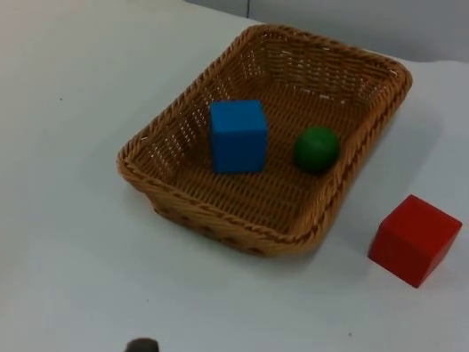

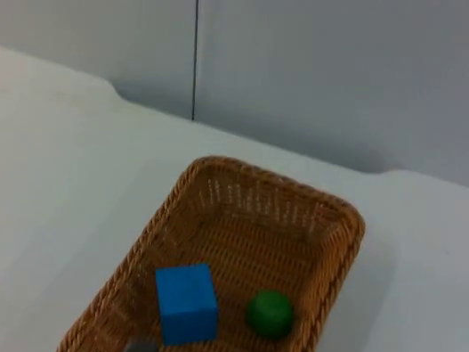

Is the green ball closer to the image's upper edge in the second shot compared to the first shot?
no
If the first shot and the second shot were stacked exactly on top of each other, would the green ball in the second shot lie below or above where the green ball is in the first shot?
below
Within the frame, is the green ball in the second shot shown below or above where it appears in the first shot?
below
